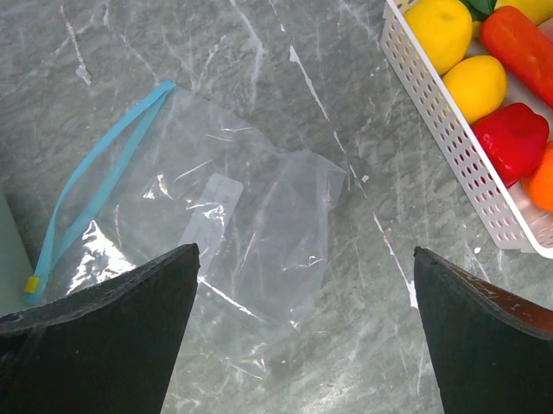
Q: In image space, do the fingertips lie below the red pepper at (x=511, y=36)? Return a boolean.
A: true
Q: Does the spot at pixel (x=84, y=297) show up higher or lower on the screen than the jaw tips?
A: lower
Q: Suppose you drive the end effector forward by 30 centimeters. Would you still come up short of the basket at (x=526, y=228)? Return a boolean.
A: false
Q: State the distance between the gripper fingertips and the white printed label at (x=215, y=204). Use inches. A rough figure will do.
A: 11 inches
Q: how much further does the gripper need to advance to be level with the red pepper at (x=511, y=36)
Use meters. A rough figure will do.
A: 0.28 meters
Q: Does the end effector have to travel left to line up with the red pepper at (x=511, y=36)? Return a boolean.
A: false
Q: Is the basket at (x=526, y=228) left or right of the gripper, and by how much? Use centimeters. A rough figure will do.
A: right 18 centimeters
